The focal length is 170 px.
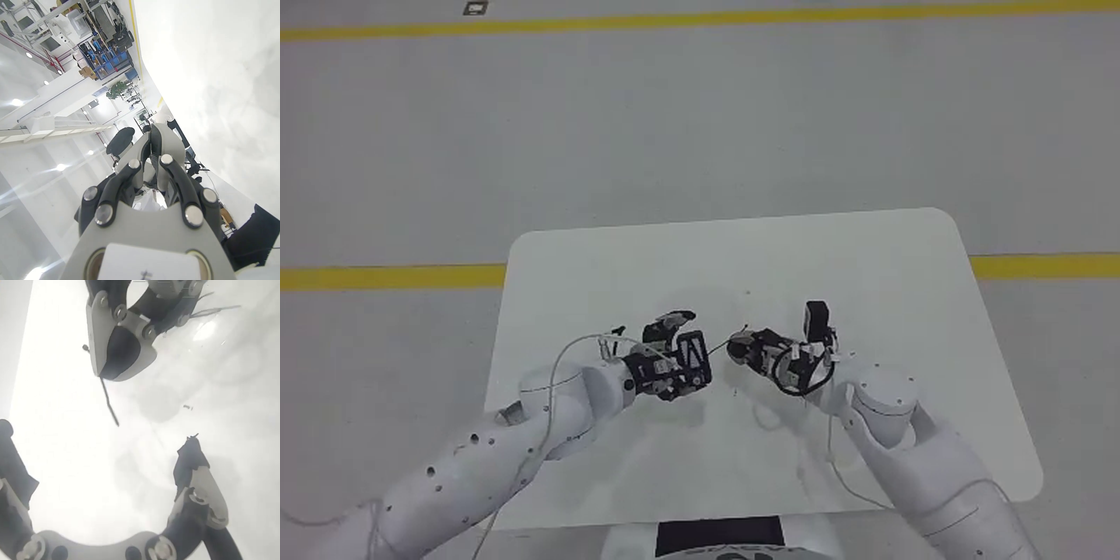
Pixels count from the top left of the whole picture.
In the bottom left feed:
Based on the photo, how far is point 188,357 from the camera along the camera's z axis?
27.0 cm

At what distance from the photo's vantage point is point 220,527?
84 millimetres

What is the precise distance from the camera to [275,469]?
0.731 ft

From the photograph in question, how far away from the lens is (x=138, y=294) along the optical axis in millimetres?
312

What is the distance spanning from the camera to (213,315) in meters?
0.27

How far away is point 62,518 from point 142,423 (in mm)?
227

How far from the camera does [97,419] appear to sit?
0.29 m

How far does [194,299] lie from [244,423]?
160 millimetres

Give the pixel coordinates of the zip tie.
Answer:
(109, 405)

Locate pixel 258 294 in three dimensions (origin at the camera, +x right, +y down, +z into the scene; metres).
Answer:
(0.133, -0.147, 0.260)

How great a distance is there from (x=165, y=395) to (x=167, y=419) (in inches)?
1.37

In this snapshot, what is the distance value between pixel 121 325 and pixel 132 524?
25.0cm

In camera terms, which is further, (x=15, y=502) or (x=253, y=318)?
(x=253, y=318)

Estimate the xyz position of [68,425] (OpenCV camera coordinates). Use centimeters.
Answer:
(-14.1, 1.1, 31.1)

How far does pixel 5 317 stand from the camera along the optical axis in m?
1.47

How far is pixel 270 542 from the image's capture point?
8.31 inches

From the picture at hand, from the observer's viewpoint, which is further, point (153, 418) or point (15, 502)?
point (153, 418)

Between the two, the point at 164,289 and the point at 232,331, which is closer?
the point at 164,289
